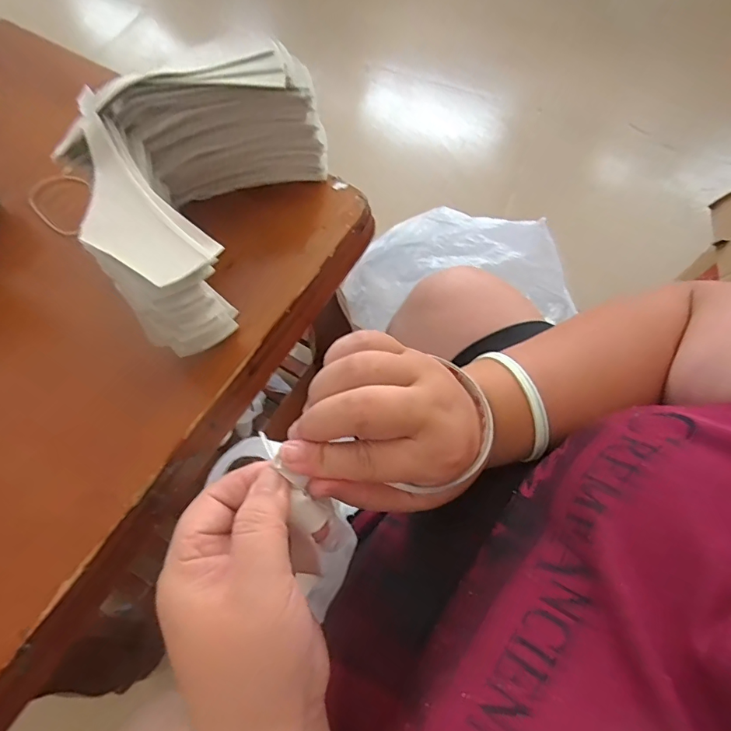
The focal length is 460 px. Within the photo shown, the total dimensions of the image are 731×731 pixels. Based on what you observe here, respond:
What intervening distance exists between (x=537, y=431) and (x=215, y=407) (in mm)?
282

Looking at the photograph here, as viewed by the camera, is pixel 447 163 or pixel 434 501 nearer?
pixel 434 501

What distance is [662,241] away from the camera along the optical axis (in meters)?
1.274

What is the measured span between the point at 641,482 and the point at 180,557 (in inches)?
8.23

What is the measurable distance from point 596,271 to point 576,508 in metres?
1.428

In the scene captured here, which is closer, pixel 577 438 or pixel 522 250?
pixel 577 438

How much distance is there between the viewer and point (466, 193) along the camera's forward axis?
4.591 ft

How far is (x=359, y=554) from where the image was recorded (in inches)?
11.41

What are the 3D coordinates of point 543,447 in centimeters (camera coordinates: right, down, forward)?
(11.0, 5.0, 28.2)

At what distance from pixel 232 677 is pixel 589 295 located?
1.596m

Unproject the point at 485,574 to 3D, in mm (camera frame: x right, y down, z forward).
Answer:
(59, 102, 224)

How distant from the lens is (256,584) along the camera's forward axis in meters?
0.184

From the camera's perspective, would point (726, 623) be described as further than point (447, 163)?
No

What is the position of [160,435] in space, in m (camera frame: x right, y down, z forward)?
(-0.180, 0.062, 0.403)

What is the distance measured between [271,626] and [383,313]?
633mm

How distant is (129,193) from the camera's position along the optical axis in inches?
13.81

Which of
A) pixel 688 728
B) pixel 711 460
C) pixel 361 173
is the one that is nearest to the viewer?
pixel 688 728

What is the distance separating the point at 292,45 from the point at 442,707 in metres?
2.594

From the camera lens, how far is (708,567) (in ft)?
0.573

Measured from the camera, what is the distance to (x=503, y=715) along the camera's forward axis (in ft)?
0.567

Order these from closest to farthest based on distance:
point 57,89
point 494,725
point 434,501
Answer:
point 494,725
point 434,501
point 57,89

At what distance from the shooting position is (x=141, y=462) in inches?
15.36

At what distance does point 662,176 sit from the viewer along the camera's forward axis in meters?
1.160
